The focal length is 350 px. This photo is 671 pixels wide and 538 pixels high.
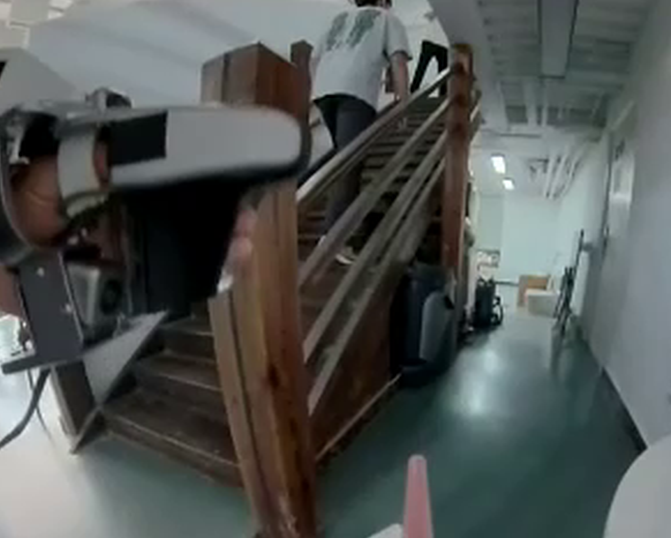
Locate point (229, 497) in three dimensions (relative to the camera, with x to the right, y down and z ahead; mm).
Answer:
(-470, 871, 1201)

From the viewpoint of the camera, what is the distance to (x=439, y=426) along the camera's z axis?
1.645 m

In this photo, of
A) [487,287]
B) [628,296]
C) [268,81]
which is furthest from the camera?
[487,287]

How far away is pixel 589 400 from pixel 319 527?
1889 millimetres

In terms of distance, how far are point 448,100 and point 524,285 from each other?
296.7 centimetres

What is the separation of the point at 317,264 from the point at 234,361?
40.0 centimetres

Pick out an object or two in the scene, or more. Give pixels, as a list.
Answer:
- slim pink makeup stick [413, 527]

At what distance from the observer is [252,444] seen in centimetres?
88.8

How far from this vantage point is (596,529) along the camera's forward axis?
2.490 ft

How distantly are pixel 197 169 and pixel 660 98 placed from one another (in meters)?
2.702

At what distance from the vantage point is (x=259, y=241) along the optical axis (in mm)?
821

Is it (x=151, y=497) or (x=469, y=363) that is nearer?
(x=151, y=497)

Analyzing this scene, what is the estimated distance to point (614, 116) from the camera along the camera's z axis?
9.416 feet

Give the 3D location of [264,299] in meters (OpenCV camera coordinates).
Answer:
(-0.165, 0.065, 0.819)

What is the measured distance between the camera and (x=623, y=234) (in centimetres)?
223.2

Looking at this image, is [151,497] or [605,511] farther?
[151,497]

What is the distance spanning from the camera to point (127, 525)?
3.457 feet

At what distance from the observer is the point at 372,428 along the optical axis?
5.478ft
